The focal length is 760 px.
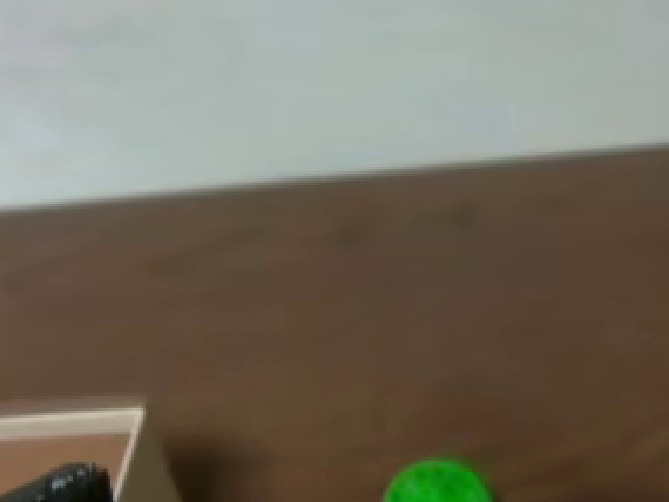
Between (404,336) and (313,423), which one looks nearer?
(313,423)

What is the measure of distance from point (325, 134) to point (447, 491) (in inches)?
14.23

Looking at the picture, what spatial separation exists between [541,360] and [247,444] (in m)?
0.176

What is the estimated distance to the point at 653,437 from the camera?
0.389 meters

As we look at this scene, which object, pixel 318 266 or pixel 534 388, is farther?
pixel 318 266

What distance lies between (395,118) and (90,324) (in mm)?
280

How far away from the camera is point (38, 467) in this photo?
1.134 feet

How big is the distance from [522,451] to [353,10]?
1.161 feet

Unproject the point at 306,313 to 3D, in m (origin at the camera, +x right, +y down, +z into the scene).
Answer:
(-0.017, 0.041, 0.515)

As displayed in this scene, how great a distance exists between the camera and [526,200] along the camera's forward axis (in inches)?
23.20

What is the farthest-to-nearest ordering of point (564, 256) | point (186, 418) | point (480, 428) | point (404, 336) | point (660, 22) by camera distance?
1. point (660, 22)
2. point (564, 256)
3. point (404, 336)
4. point (186, 418)
5. point (480, 428)

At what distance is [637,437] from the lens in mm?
392

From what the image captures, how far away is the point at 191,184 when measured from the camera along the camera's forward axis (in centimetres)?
66.9

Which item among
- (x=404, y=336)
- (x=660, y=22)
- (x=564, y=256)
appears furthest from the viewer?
(x=660, y=22)

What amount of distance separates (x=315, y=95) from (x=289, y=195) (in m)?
0.084

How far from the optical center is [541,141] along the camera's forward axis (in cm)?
64.7

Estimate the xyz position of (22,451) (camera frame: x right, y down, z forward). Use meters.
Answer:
(-0.127, 0.083, 0.339)

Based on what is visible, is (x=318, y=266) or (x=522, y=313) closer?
(x=522, y=313)

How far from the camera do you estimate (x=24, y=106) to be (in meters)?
0.630

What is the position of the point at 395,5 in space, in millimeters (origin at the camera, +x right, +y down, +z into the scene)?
(48, -186, 579)

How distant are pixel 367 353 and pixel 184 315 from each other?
0.131 metres

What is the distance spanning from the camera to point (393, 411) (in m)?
0.434

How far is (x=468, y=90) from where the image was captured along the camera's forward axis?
0.619 meters
